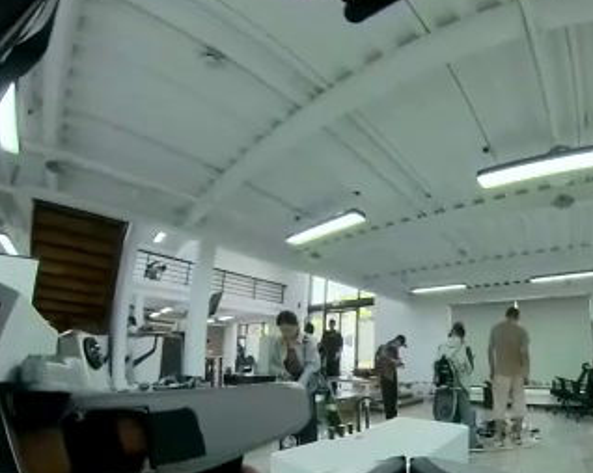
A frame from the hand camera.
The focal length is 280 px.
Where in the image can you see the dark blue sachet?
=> I don't see a dark blue sachet.
Please tell me the depth of point (347,177) as seen from the camera. Answer in a sentence.
=> The camera sees point (347,177) at a depth of 2.94 meters.
